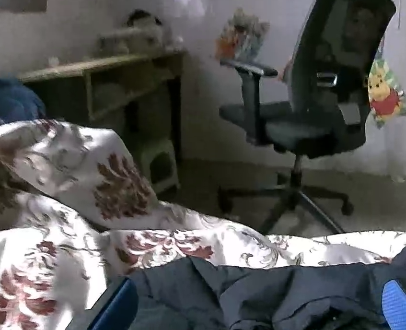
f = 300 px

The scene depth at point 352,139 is 0.91 m.
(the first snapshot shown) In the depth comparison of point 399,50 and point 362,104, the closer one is point 362,104.
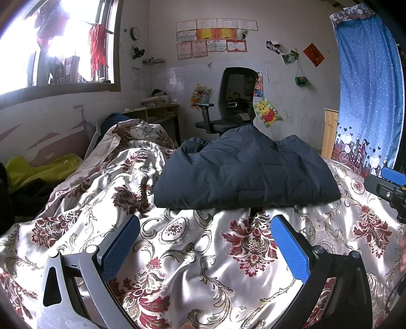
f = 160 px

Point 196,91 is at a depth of 1.94 m.
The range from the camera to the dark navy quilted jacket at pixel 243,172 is 0.34 m.
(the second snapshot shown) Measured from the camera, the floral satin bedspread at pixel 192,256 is 0.26 m away.
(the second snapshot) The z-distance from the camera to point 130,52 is 1.26 m.
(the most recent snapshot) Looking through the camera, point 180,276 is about 0.21 m away.
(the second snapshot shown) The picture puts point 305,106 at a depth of 1.86 m.
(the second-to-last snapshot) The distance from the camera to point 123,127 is 1.85 m.
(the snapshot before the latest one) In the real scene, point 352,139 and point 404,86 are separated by 1.06 m, point to point.
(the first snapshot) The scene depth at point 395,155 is 1.70 m.
